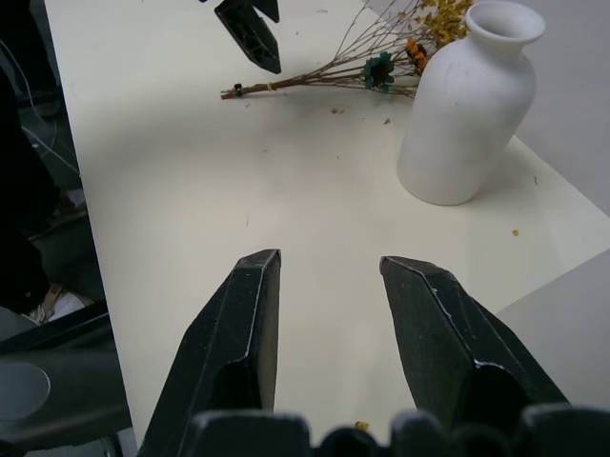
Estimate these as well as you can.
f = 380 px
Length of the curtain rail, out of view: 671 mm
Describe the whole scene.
A white vase stands on a pale tabletop, with a bundle of dried stems and flowers lying beside it. Two dark gripper jaws reach in from the bottom, and another dark tool tip is visible near the top. Small bits of debris are scattered on the table, and a dark, cluttered area lies off to the left.
Estimate the depth separation of the surface at (97,143) relative to the surface at (249,268). Round it.
10 inches.
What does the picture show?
It shows a gripper's view of a pale table with a white vase and a bunch of dried flowers on it.
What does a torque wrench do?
It tightens a bolt or nut to a chosen torque.
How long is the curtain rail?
The curtain rail is 671 mm long.
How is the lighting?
Soft and slightly dim
Who's closer to the camera, the surface at (32,441) or the surface at (427,316)?
The surface at (427,316).
Depth estimate for the bottle vase at pixel (466,106), please. Round it.
10 inches.
Please identify which of the surface at (414,137) and the surface at (394,279) is nearest the camera.
The surface at (394,279).
